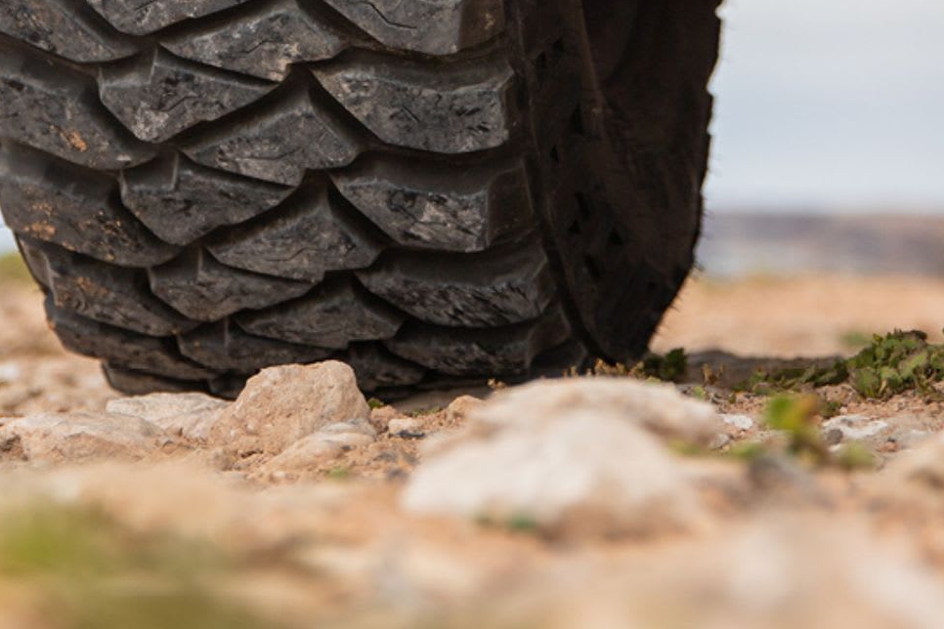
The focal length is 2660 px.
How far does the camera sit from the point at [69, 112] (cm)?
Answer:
134
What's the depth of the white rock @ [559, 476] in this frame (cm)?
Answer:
95
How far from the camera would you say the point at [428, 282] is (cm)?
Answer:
136
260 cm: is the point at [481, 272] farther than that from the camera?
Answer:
No.
